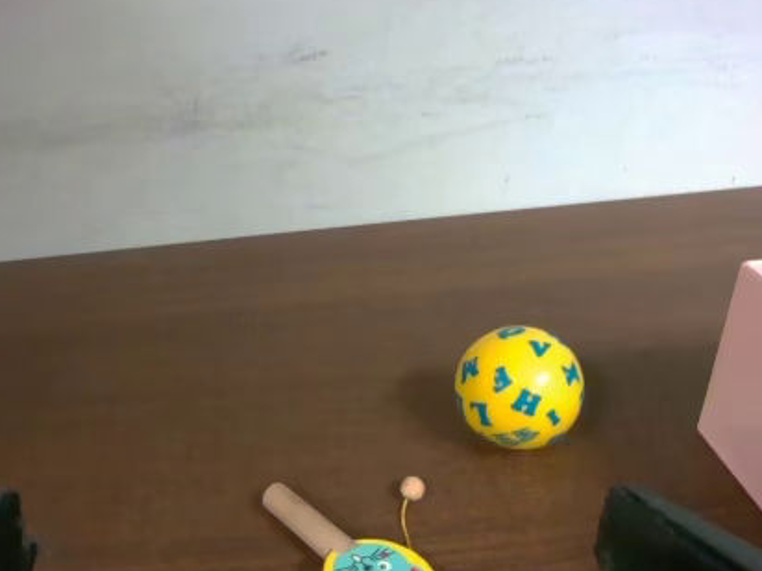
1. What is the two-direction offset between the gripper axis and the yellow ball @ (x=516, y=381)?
Right 10.2 cm, then down 10.1 cm.
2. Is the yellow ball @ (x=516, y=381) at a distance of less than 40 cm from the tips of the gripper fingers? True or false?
True.
